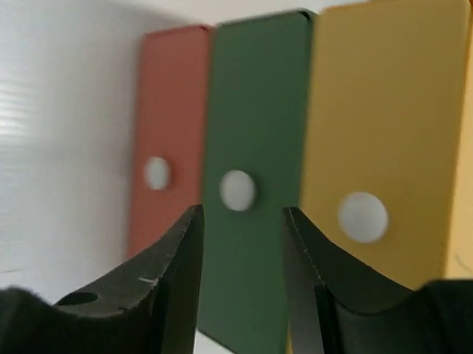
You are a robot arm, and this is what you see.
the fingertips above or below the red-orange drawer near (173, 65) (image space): below
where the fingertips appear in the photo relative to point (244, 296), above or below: above
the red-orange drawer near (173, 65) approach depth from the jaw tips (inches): 5
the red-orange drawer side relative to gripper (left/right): left
